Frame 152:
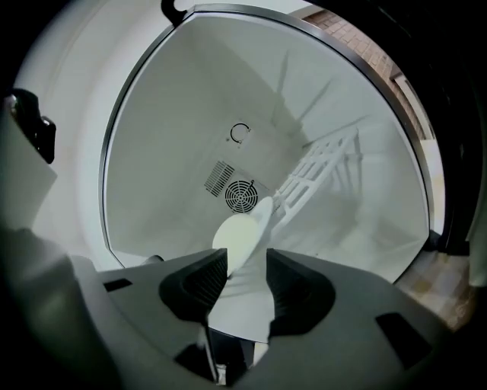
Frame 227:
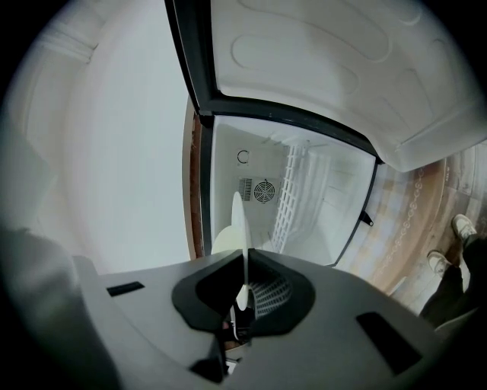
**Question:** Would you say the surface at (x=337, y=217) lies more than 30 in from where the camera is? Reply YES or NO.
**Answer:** NO

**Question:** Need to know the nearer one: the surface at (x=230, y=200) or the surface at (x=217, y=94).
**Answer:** surface at (x=217, y=94)

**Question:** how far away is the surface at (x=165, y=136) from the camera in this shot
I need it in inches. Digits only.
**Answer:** 17.2

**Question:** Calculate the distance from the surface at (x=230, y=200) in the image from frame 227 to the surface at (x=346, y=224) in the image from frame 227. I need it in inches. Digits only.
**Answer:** 16.3

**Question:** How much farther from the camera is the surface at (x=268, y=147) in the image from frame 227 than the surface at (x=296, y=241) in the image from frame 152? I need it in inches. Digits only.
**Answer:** 4.5

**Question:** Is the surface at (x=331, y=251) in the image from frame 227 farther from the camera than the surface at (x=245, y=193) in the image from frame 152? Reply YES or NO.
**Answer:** YES

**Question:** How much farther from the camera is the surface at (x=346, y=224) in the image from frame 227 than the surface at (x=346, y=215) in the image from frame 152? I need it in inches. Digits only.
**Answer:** 3.0

